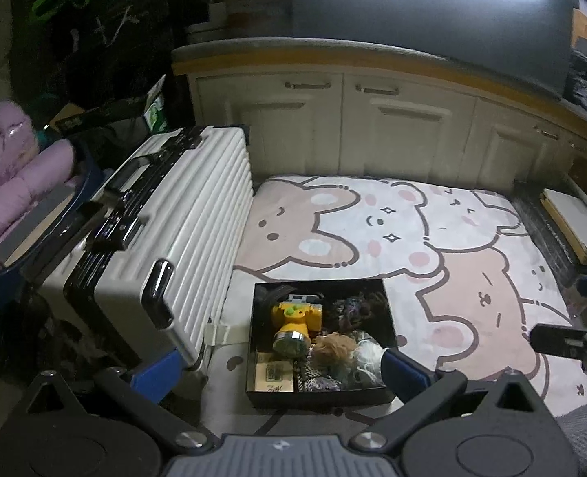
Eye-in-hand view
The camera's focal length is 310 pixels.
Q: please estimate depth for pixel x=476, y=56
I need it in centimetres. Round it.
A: 52 cm.
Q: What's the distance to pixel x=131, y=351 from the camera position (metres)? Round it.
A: 0.37 m.
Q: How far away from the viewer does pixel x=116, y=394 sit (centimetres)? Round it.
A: 7 cm.
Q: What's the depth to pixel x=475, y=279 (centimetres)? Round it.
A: 53 cm.
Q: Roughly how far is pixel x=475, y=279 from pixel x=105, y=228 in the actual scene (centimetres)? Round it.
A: 65 cm.
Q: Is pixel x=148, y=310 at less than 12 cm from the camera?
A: No.
